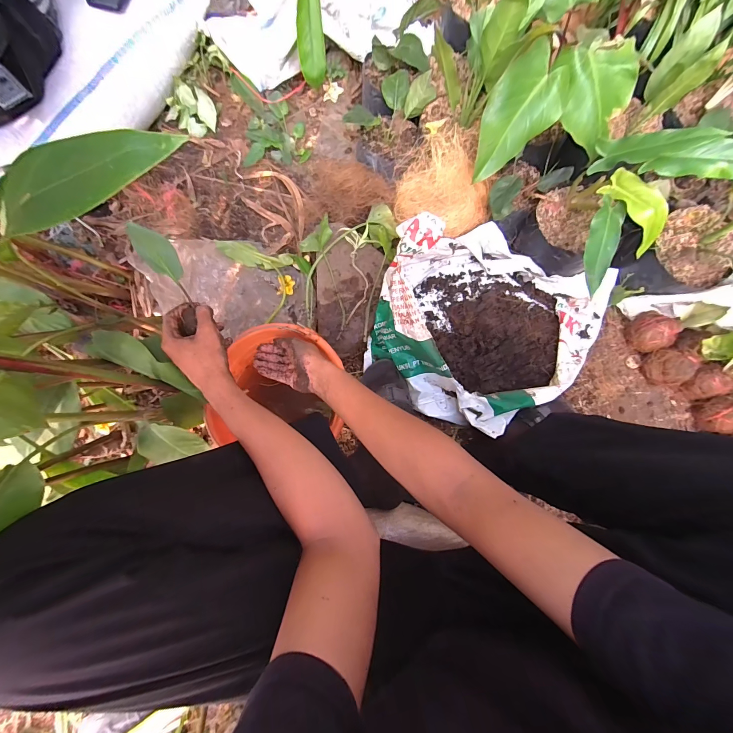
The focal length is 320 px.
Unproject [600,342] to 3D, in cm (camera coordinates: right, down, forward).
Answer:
(48.7, -5.0, 67.3)

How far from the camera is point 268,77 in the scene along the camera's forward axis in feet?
2.513

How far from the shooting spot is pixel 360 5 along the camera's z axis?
0.726 meters

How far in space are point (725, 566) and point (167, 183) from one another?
3.499 ft

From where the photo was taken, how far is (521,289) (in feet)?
2.353

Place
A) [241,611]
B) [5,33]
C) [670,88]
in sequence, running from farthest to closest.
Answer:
[5,33]
[670,88]
[241,611]

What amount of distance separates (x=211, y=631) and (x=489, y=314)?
2.071 ft

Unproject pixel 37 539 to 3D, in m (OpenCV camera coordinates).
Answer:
(-0.244, 0.129, 0.240)

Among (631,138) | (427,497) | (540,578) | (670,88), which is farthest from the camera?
(670,88)

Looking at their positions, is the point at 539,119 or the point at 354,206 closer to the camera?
the point at 539,119

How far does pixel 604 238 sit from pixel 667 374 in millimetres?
311

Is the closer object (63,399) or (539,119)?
(63,399)

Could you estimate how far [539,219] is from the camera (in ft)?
1.992

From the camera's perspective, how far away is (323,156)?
80.3 centimetres

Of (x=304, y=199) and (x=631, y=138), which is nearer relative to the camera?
(x=631, y=138)

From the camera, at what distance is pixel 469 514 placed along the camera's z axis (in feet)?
1.034

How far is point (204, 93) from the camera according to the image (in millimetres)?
779

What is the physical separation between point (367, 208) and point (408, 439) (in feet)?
1.740

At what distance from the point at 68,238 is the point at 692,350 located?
1331 mm

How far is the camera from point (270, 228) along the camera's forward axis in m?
0.767

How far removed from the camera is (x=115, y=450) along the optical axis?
43.5cm

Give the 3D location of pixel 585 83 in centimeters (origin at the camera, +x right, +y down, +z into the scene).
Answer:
(32.7, -42.3, 48.4)

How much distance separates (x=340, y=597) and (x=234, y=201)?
0.812m
